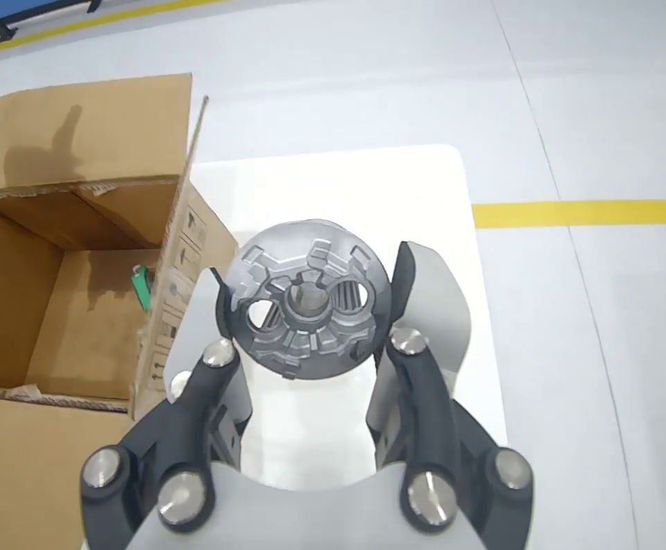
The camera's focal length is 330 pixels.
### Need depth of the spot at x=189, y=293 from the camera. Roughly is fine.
Estimated at 36 cm.

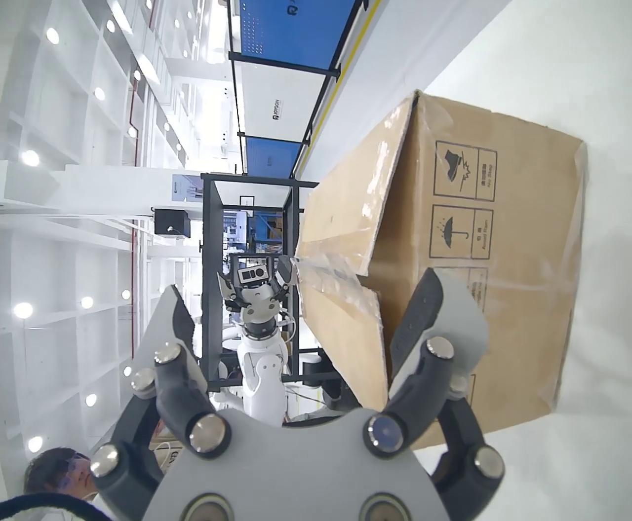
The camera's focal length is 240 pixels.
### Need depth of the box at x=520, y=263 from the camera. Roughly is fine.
Estimated at 17 cm.

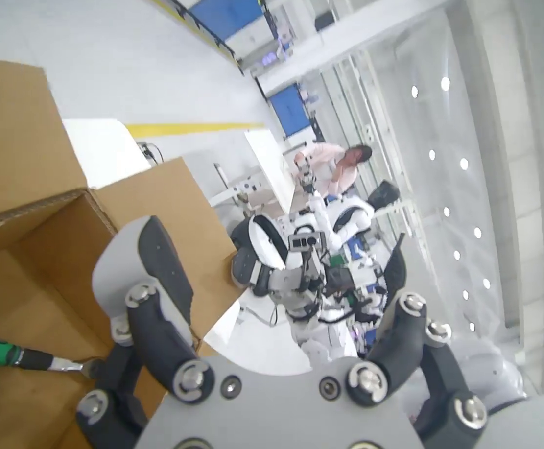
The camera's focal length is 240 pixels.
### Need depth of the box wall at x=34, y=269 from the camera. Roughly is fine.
Estimated at 29 cm.

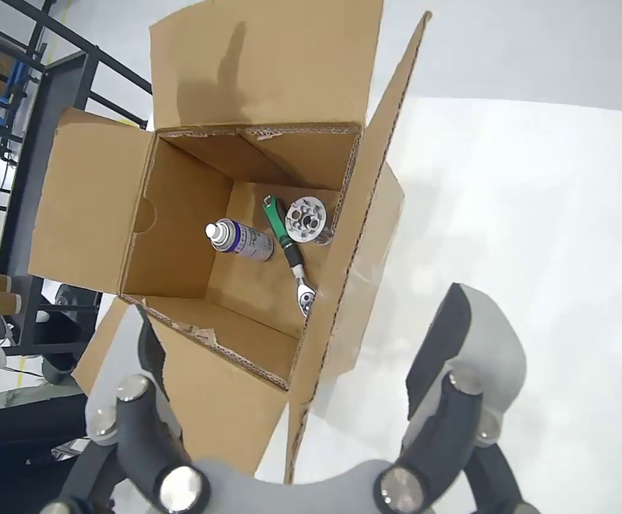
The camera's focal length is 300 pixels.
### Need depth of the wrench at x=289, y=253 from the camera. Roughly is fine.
Estimated at 42 cm.

